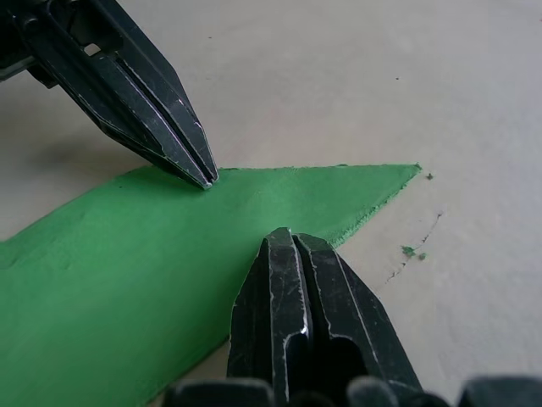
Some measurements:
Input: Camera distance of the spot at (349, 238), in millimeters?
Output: Roughly 107 millimeters
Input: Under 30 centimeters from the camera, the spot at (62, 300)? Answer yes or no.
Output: Yes
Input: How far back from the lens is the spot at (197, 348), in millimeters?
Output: Roughly 88 millimeters
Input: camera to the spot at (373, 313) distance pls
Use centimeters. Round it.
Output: Roughly 6 centimeters
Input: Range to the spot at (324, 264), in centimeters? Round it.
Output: Roughly 7 centimeters
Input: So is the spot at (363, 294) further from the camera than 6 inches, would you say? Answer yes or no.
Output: No
